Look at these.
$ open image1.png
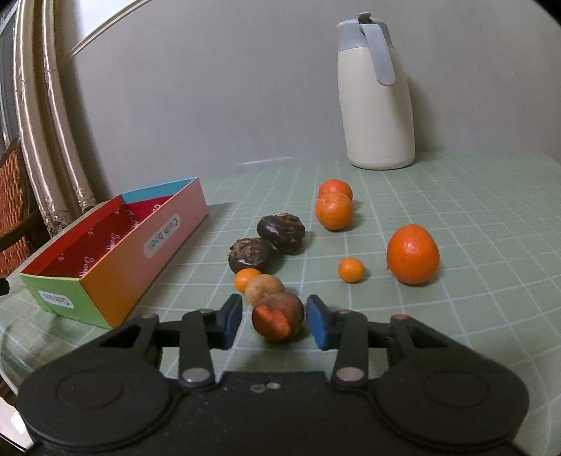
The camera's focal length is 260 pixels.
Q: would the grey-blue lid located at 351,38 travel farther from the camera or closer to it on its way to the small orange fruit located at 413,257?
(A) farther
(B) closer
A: B
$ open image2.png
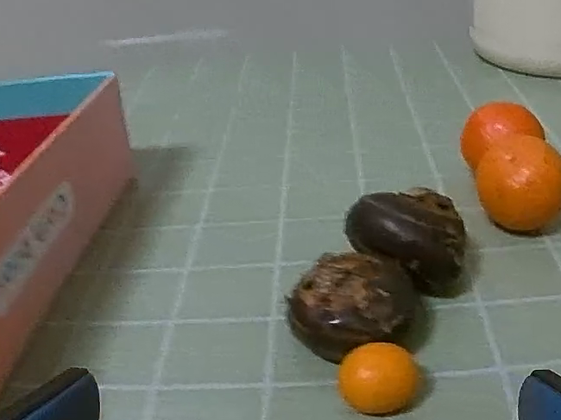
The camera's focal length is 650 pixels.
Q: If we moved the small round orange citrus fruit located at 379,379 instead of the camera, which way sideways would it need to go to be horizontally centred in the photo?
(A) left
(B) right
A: A
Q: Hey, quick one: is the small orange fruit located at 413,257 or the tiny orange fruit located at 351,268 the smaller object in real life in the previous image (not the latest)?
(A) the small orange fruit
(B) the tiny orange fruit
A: B
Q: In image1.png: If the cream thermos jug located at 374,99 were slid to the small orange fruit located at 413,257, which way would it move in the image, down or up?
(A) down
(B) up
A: A
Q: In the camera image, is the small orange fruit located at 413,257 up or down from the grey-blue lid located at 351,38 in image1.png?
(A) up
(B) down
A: B
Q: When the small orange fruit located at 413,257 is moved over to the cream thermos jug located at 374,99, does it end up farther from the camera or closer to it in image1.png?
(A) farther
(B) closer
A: A
